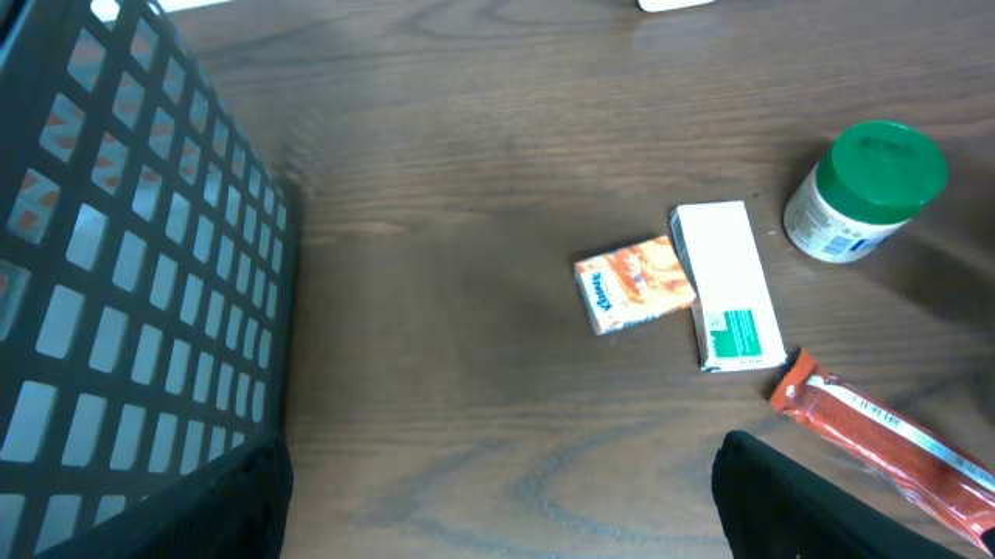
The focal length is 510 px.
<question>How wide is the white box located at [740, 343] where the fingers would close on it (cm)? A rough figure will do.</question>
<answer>5</answer>
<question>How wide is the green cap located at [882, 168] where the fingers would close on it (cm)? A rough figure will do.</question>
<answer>6</answer>
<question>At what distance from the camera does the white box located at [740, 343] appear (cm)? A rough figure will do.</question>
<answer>34</answer>
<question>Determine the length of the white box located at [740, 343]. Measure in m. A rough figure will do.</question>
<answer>0.12</answer>
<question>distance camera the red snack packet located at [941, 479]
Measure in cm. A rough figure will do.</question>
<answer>30</answer>
